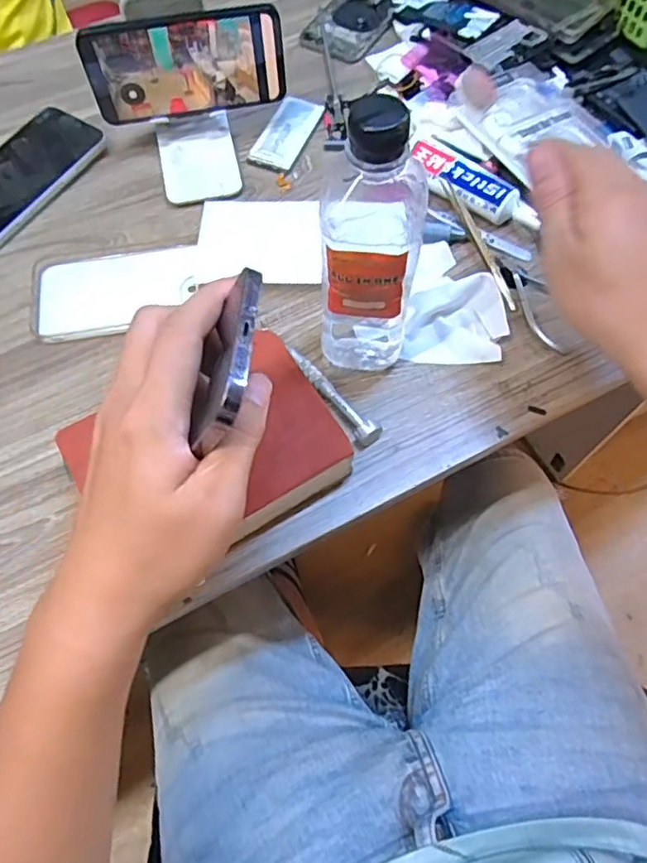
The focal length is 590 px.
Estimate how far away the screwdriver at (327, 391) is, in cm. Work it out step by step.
Opposite edges: (287, 348), (380, 436)
Physical span parallel to the image plane ≈ 9.1 cm
Span in the image = √((380 - 287)² + (436 - 348)²) = 128 px
Distance from the camera = focal length × physical span / span in the image = 590 × 9.1 / 128 = 41.9 cm
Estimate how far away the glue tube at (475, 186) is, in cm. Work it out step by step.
Opposite edges: (411, 151), (540, 225)
Physical span parallel to the image plane ≈ 12.3 cm
Span in the image = √((540 - 411)² + (225 - 151)²) = 149 px
Distance from the camera = focal length × physical span / span in the image = 590 × 12.3 / 149 = 48.7 cm
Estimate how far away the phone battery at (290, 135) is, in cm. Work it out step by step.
Opposite edges: (307, 100), (266, 168)
Physical span parallel to the image plane ≈ 7.2 cm
Span in the image = √((307 - 266)² + (168 - 100)²) = 79 px
Distance from the camera = focal length × physical span / span in the image = 590 × 7.2 / 79 = 53.8 cm
